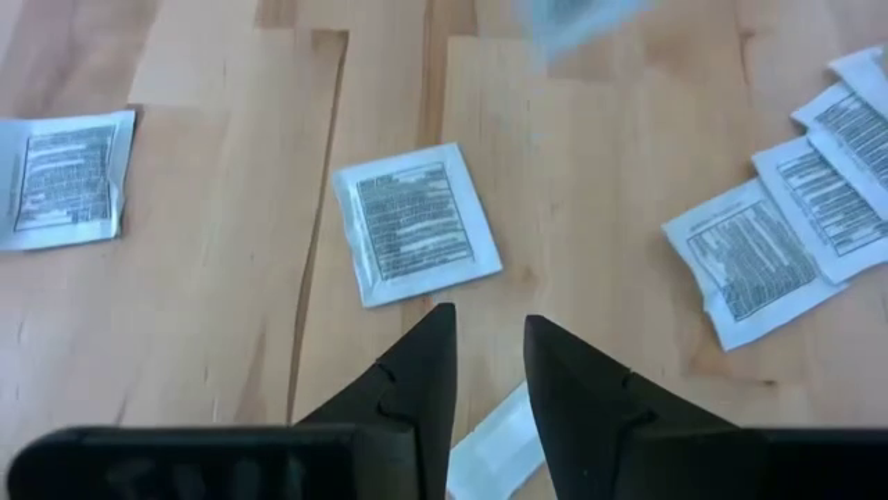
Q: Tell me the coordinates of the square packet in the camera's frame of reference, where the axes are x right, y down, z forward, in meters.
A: (-0.013, -0.012, 0.168)
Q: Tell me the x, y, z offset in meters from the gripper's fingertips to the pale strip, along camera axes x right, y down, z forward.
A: (0.003, 0.043, 0.034)
